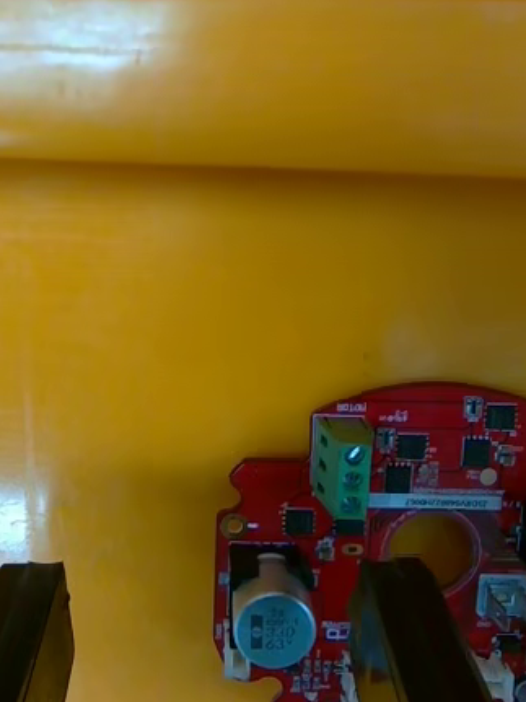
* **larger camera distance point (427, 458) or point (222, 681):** Point (222, 681).
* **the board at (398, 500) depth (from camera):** 0.141m.
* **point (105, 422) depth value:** 0.135m.
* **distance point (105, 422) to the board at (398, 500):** 0.064m.
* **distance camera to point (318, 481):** 0.133m.
